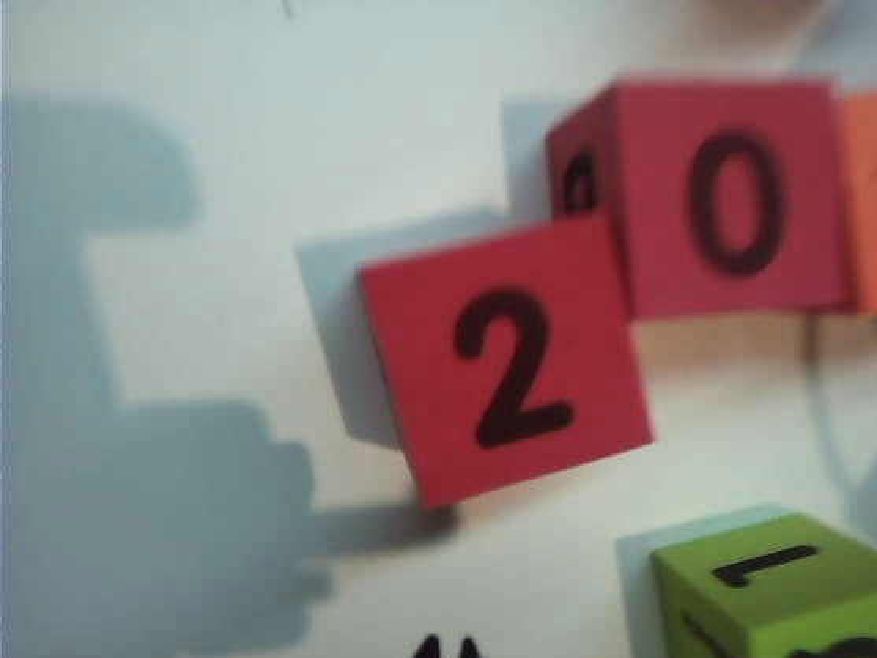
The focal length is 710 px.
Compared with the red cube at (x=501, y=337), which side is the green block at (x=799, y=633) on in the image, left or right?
right
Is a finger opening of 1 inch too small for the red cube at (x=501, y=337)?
Yes
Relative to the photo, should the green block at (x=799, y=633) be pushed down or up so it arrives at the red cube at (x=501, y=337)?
up
